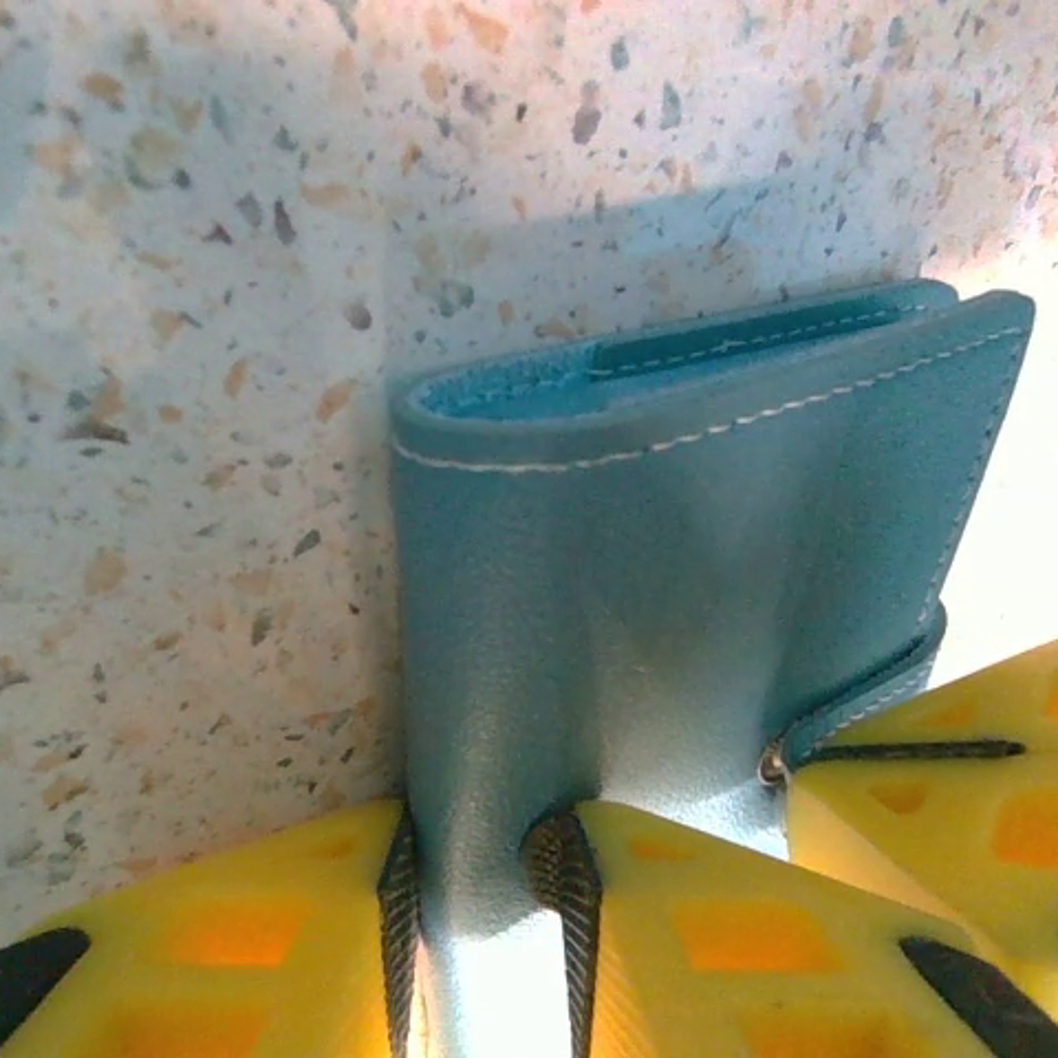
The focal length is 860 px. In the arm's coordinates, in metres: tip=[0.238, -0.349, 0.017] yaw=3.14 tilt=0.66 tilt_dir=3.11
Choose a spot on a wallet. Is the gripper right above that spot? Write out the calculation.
Wallet: at (682, 534)
Going straight down, the gripper lands at: (489, 843)
Offset right in the image ≈ 0.013 m
Offset up in the image ≈ 0.039 m
Image right, in the arm's axes = (cos(yaw), sin(yaw)) = (cos(3.14), sin(3.14)) = (-1.000, 0.002)
Image up, in the arm's axes = (-sin(yaw), cos(yaw)) = (-0.002, -1.000)
Move = offset right * image right + offset up * image up = 0.013 * (-1.000, 0.002) + 0.039 * (-0.002, -1.000) = (-0.013, -0.039) m
Goal = tip + move = (0.238, -0.349) + (-0.013, -0.039) = (0.225, -0.388) m
Length of the move = sqrt((-0.013)^2 + (-0.039)^2) = 0.041 m
Lined up (within 0.02 m)? 0.041 >= 0.02, so no
